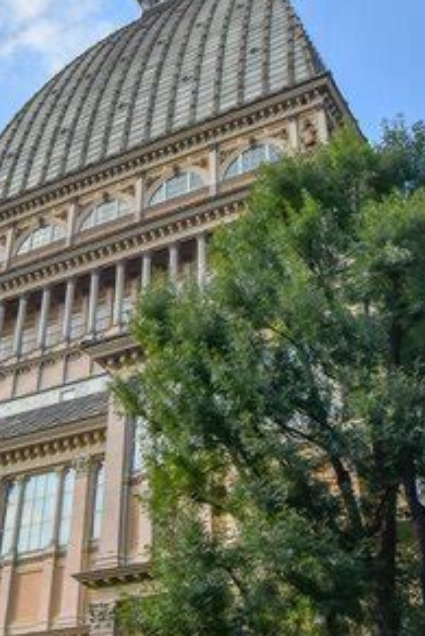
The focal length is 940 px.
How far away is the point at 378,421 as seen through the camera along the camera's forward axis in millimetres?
15482

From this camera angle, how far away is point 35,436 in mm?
33050

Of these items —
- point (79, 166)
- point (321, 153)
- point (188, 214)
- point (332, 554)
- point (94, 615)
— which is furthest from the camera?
point (79, 166)

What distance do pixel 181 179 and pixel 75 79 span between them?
20052 millimetres

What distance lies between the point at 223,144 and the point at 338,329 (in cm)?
2918

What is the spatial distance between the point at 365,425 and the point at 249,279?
3.56 m

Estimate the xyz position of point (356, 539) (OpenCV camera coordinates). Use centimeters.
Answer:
(238, 369, 1619)

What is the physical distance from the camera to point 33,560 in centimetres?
3136

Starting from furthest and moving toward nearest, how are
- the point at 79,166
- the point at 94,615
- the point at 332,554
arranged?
1. the point at 79,166
2. the point at 94,615
3. the point at 332,554

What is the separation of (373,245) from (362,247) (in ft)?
1.09

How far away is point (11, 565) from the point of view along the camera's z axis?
3178 centimetres

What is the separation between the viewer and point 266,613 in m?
15.9

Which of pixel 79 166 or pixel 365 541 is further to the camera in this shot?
pixel 79 166

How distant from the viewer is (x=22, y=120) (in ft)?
198

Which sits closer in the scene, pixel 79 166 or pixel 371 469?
pixel 371 469

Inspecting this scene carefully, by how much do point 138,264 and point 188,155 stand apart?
263 inches

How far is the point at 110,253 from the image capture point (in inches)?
1673

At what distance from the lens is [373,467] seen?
1595 cm

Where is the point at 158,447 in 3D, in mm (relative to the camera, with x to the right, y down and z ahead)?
(-1085, 2524, 18545)

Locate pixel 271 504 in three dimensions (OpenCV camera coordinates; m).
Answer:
(0.98, 3.16, 16.34)

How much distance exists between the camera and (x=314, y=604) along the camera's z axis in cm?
1553

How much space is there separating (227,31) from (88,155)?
11.6 metres

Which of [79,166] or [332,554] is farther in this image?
[79,166]
